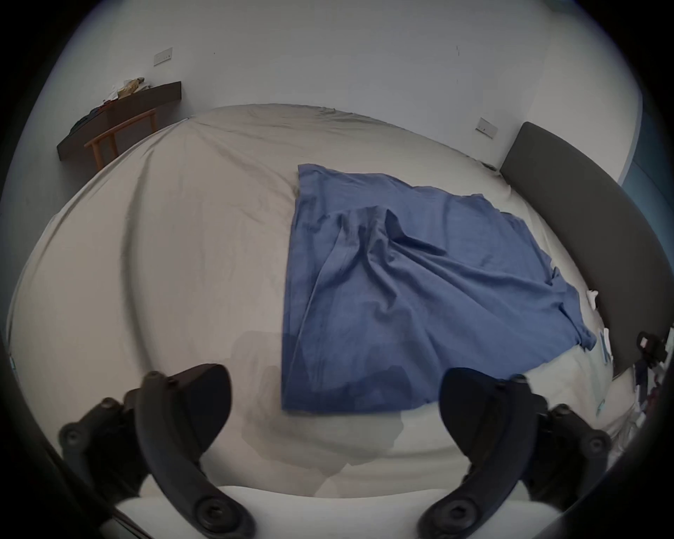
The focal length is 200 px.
Q: Measure how far the point at <352, 192> and the point at <178, 342> are from each other. Give it in millimetres. Reply in plain English.
A: distance from the point at <352, 192> to the point at <178, 342> is roughly 287 mm
Q: Order the point at <259, 102> and the point at <310, 128> by distance to the camera: which is closest? Reply in plain English.
A: In the comparison between the point at <259, 102> and the point at <310, 128>, the closer to the camera is the point at <310, 128>.
Q: Which is at a greater distance from the camera, the point at <357, 174> or the point at <178, 342>? Reply in plain English.
A: Between the point at <178, 342> and the point at <357, 174>, the one that lies farther from the camera is the point at <357, 174>.
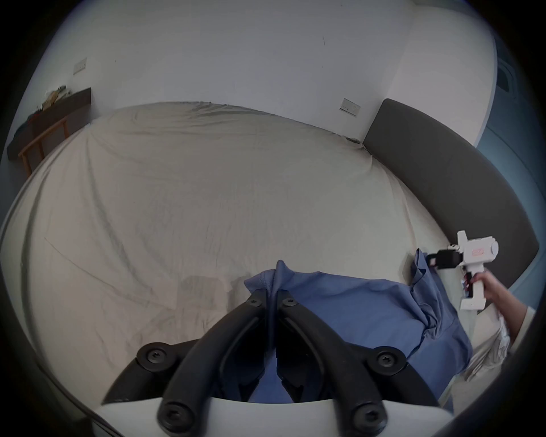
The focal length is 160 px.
Q: Measure how far the point at <269, 211> and the point at <382, 109> are from each other. Give it in millimetres. Reply in plain English.
A: distance from the point at <269, 211> to the point at <382, 109> is roughly 1372 mm
Q: Order the point at <316, 105> and the point at <172, 205> by distance to the camera: which is closest? Reply in plain English.
A: In the comparison between the point at <316, 105> and the point at <172, 205>, the closer to the camera is the point at <172, 205>.
Q: Which is at a greater distance from the camera, the point at <316, 191> or the point at <269, 211>? Reply in plain English.
A: Between the point at <269, 211> and the point at <316, 191>, the one that lies farther from the camera is the point at <316, 191>.
